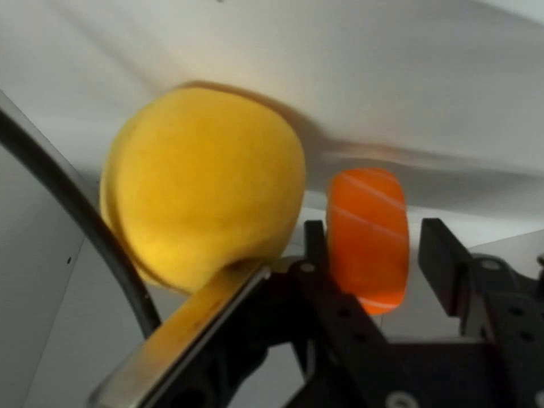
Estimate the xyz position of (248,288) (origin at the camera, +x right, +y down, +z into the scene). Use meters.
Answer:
(-0.006, 0.023, 0.112)

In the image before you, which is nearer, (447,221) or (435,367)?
(435,367)

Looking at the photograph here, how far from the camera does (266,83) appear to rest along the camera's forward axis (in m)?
0.124

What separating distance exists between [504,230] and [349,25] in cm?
14.7

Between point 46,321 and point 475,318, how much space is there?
0.274 m

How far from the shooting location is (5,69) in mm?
158

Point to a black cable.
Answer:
[55, 186]

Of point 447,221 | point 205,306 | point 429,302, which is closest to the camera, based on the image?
point 205,306

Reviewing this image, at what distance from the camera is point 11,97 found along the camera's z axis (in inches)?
7.12

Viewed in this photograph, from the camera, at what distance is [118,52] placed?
12.9 centimetres

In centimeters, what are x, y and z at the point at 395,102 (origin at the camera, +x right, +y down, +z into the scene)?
(3.5, -2.9, 11.7)

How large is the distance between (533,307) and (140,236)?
10.4 centimetres

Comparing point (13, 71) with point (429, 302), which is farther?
point (429, 302)

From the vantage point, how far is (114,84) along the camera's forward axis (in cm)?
14.9

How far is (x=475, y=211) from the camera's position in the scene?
179mm

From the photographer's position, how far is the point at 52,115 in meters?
0.190

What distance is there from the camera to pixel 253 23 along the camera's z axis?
10.1cm

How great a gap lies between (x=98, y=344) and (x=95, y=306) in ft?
0.087
